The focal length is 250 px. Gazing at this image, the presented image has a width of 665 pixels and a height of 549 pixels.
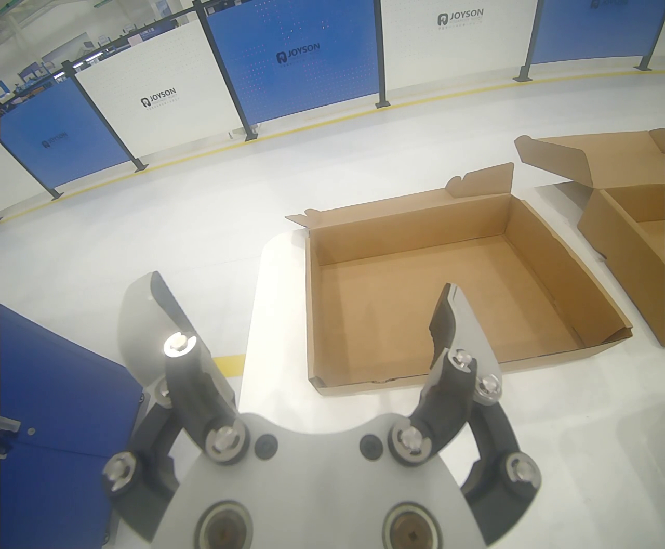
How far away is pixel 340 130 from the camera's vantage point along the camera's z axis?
2421 mm

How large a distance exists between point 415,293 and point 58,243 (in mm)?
3251

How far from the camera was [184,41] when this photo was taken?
206.1 cm

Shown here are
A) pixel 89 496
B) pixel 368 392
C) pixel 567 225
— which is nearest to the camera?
pixel 368 392

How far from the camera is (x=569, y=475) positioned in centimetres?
20.1

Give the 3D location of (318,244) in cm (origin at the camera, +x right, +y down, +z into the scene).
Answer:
(-0.6, -4.9, 40.1)

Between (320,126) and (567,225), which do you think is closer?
(567,225)

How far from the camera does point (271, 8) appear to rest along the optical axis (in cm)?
191.1

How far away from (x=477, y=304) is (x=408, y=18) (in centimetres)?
286.2

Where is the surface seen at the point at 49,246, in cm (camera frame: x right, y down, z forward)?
(-264.8, -27.8, 223.5)

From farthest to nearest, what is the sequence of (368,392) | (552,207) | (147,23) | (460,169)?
(147,23), (460,169), (552,207), (368,392)

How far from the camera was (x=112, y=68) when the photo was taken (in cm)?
213.3

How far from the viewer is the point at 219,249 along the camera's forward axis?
1.642 meters

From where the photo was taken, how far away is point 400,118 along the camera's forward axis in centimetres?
230.8

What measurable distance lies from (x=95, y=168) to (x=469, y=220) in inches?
162.80

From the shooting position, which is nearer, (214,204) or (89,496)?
(89,496)

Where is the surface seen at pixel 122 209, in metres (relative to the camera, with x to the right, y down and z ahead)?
(-1.945, -0.635, 2.343)

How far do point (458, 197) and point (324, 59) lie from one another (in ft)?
8.315

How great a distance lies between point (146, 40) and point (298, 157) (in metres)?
1.730

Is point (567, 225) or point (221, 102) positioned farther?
point (221, 102)

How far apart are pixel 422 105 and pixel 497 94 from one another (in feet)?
2.377

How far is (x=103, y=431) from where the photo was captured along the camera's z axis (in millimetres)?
835

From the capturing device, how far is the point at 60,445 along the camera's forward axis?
2.253 feet
